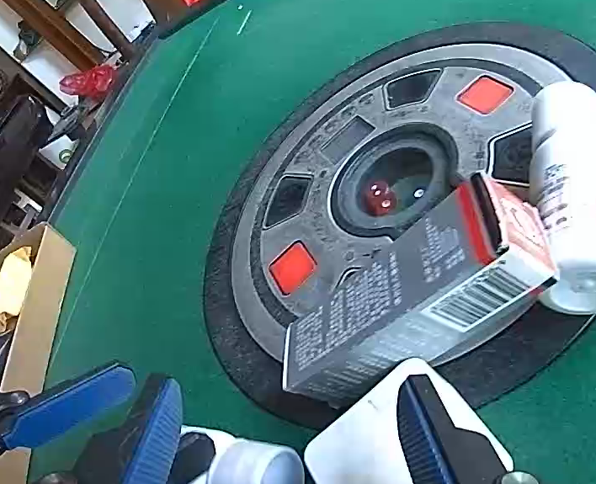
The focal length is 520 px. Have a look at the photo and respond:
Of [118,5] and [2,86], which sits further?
[2,86]

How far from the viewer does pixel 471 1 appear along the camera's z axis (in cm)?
28.6

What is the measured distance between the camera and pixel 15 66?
2.808 meters

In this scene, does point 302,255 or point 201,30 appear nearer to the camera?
point 302,255

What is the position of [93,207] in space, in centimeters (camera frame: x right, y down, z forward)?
(-19.4, -3.3, 46.5)

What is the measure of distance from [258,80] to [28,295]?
243 millimetres

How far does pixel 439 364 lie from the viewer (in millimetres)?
168

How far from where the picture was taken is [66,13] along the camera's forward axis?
101.05 inches

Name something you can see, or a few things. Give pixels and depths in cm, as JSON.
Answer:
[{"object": "white charger", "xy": [376, 477], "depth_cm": 13.9}]

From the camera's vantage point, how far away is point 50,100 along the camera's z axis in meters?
2.833

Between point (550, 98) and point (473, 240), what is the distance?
0.081 m

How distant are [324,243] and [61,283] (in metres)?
0.257

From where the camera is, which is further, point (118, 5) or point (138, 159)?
point (118, 5)

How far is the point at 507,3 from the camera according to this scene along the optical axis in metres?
0.263

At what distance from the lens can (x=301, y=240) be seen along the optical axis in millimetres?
254

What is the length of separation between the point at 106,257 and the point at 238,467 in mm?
271

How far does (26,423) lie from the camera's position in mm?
166

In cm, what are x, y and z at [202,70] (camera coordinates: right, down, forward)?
(-9.6, -17.3, 49.6)
